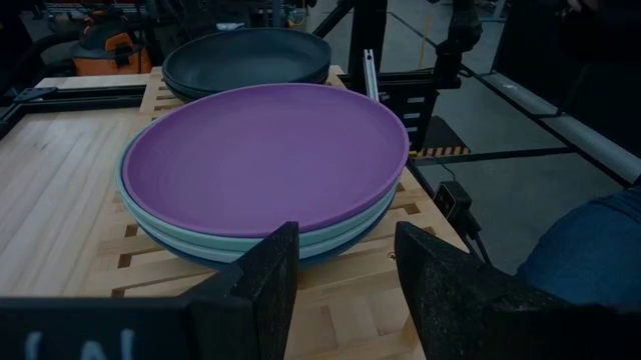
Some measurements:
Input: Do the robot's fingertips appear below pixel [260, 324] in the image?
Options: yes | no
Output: no
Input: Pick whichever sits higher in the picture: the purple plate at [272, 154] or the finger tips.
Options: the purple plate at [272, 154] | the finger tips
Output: the purple plate at [272, 154]
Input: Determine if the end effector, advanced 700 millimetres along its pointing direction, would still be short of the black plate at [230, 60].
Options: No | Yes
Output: No
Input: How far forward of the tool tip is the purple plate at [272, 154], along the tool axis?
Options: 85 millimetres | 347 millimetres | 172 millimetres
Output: 172 millimetres
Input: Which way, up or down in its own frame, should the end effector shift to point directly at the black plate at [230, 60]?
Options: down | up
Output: up
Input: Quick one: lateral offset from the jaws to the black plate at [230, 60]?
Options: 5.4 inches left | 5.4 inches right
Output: 5.4 inches left
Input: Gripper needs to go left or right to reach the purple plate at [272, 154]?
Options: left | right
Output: left
